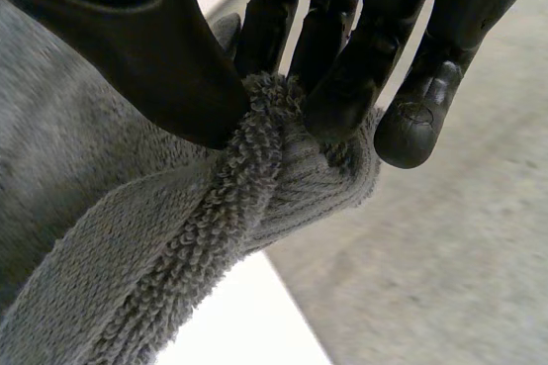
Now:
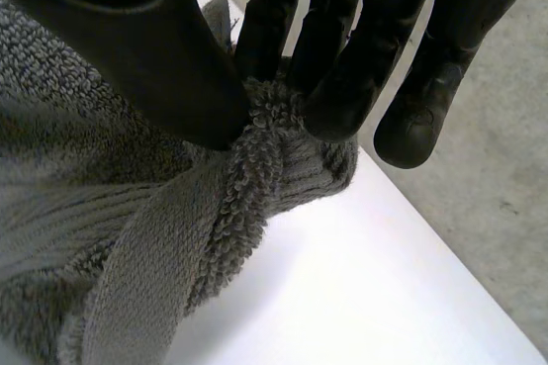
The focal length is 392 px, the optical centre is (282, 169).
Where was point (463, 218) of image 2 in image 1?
out of view
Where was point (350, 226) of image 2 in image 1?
out of view
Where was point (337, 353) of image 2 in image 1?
out of view
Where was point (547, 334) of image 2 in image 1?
out of view
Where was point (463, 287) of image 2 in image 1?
out of view
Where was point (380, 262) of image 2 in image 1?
out of view
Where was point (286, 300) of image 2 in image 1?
out of view
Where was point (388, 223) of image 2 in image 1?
out of view
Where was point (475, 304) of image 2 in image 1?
out of view
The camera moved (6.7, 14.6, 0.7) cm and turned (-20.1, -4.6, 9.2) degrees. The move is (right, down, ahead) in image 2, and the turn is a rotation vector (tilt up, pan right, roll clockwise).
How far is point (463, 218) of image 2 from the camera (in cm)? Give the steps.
In image 1: out of view, so can't triangulate
Depth ≈ 60.4 cm
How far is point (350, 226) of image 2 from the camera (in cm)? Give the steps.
In image 1: out of view, so can't triangulate
Depth ≈ 42.8 cm
